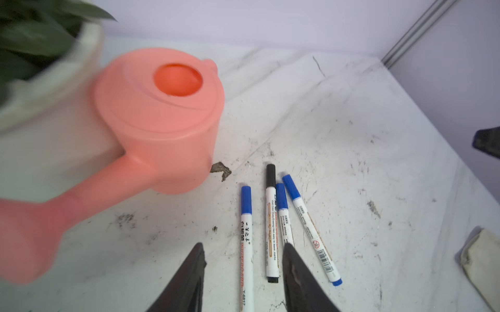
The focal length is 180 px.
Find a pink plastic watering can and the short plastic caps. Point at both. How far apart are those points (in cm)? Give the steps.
Pink plastic watering can: pixel (162, 121), depth ≈ 12.4 cm
Short plastic caps: pixel (246, 199), depth ≈ 22.9 cm
Difference across the image ≈ 9.8 cm
Depth difference = 22.9 − 12.4 = 10.5 cm
Total distance = √(difference across the image² + depth difference²) = √(9.8² + 10.5²) = 14.4 cm
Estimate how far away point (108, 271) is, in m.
0.171
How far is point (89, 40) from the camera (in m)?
0.112
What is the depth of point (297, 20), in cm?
39.2
